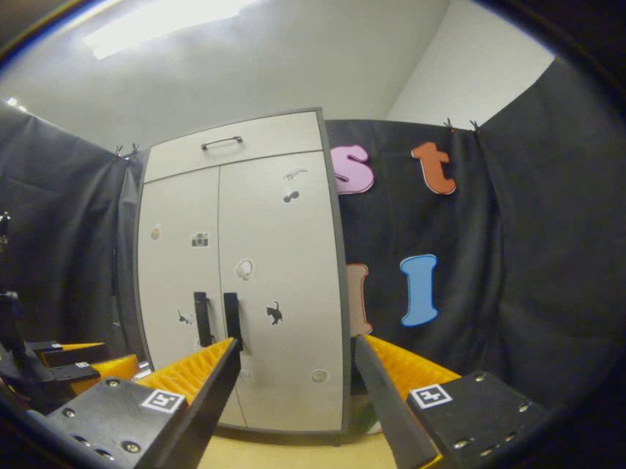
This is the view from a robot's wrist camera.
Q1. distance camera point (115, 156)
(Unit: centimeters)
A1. 78.7

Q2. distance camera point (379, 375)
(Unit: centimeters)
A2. 9.6

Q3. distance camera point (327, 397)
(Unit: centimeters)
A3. 41.3

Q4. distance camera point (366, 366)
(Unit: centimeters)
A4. 12.2

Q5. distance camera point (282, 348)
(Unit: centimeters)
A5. 44.4

